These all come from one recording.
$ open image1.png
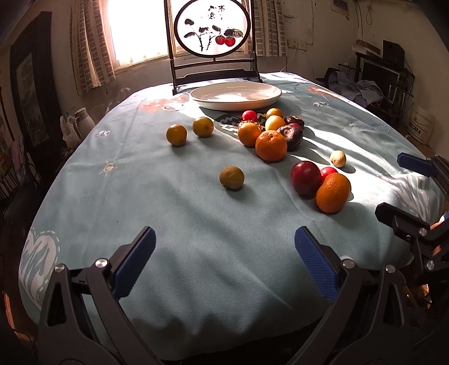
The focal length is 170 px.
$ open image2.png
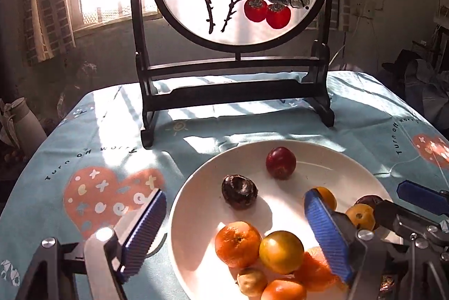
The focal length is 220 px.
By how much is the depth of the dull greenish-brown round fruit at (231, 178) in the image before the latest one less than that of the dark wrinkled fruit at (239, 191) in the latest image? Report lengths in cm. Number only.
4.1
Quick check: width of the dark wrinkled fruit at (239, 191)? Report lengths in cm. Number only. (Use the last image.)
4.3
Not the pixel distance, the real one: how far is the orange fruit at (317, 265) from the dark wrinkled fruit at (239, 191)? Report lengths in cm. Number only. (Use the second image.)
12.0
